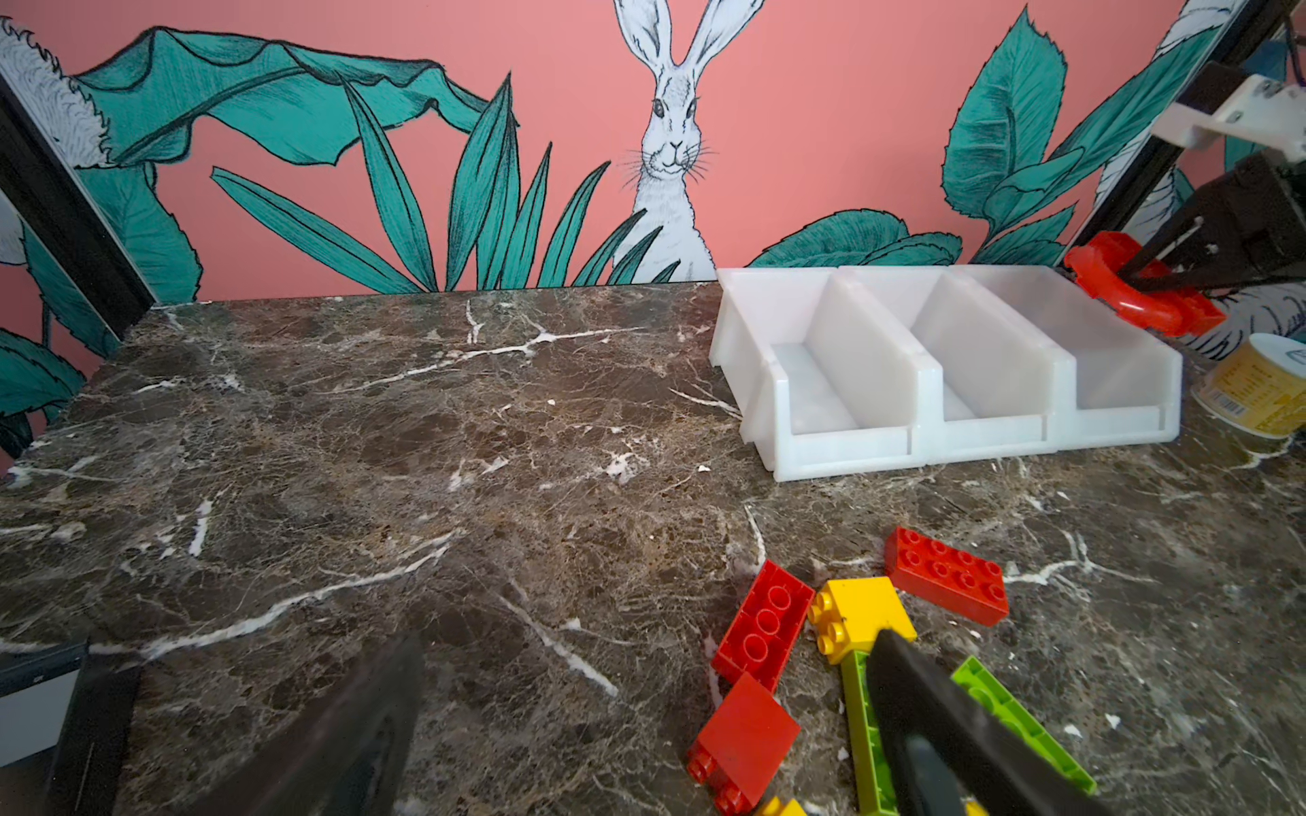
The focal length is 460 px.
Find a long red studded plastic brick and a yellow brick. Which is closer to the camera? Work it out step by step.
Long red studded plastic brick: pixel (932, 570), depth ≈ 28.8 cm
Yellow brick: pixel (854, 607), depth ≈ 25.3 cm
Depths: 25.3 < 28.8
Closer: yellow brick
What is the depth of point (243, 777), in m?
0.061
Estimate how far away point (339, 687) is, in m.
0.077
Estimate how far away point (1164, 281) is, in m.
0.325
